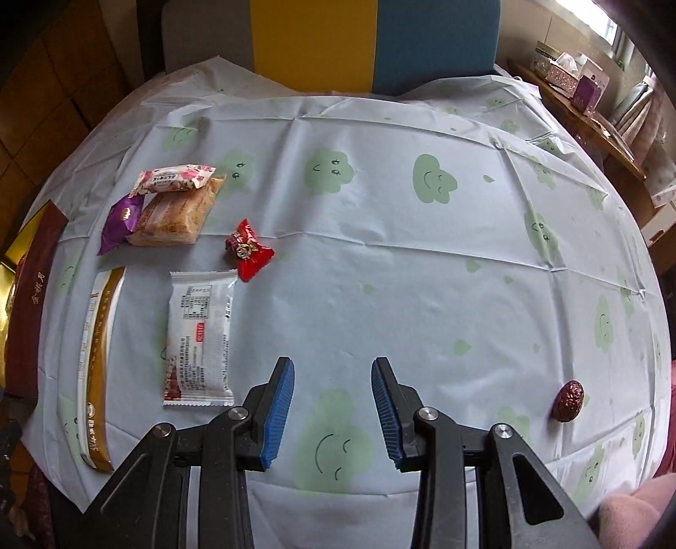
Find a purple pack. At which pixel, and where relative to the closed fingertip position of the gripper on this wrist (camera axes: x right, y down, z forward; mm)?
(122, 221), offset (-174, -97, 27)

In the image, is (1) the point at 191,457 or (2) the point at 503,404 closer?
(1) the point at 191,457

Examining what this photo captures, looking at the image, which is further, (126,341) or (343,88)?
(343,88)

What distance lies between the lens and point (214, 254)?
0.178m

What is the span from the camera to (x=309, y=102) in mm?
257

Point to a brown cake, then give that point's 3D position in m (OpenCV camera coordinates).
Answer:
(173, 217), at (-0.121, -0.059, 0.165)

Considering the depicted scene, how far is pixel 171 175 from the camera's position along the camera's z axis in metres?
0.167

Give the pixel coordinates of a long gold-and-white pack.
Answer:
(99, 363)

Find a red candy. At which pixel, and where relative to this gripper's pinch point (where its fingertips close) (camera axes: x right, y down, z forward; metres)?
(249, 249), offset (-0.057, -0.067, 0.040)

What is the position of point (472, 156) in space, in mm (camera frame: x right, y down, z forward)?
(152, -150, 222)

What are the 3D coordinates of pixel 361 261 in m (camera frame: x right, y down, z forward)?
(0.020, -0.023, 0.175)

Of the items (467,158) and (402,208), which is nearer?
(402,208)

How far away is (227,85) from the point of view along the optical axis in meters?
0.466

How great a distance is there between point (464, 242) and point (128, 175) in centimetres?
34.8

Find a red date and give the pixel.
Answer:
(569,400)

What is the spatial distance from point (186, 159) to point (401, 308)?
262mm

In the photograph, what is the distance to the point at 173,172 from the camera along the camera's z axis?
0.551ft

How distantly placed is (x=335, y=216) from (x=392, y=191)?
0.183 feet

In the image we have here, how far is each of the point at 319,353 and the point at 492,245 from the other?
0.524 feet

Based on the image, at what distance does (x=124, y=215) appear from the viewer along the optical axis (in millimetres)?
158

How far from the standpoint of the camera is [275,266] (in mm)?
174

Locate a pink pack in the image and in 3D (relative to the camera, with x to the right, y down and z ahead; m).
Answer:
(175, 179), at (-0.126, -0.093, 0.166)

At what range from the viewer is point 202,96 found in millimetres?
344
